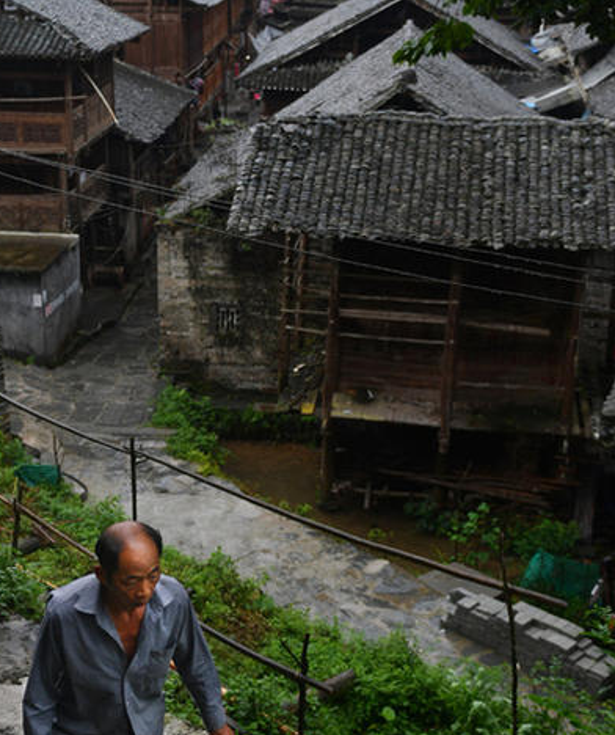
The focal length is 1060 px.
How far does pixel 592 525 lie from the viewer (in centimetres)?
1801

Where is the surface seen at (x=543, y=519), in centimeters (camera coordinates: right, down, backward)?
(389, 251, -1769)

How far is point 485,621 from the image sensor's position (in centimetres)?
1250

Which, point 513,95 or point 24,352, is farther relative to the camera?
point 513,95

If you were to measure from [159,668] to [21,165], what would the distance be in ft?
77.9

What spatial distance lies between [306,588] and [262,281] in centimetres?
880

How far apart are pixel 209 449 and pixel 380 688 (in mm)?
12379

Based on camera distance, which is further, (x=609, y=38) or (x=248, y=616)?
(x=248, y=616)

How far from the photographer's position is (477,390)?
17414 mm

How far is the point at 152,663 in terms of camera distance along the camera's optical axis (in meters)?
4.04

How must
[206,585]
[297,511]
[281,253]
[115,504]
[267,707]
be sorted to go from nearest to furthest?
1. [267,707]
2. [206,585]
3. [115,504]
4. [297,511]
5. [281,253]

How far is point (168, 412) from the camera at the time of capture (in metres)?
21.4

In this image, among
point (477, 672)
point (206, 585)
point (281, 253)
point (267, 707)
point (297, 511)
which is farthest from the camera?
point (281, 253)

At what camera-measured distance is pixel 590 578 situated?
14929 mm

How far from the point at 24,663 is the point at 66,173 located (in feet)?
65.7

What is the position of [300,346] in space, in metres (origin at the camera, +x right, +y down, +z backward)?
(-0.15, -0.42, -21.13)

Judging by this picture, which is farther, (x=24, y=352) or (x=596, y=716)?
(x=24, y=352)

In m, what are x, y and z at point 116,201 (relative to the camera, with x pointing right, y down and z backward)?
(-5.42, -4.70, -30.02)

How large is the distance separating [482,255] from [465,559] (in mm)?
4852

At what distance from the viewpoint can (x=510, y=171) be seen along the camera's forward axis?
16.6 metres

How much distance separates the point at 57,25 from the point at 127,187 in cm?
683

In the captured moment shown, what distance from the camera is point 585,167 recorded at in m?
16.6

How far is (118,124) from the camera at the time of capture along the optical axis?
94.4 ft
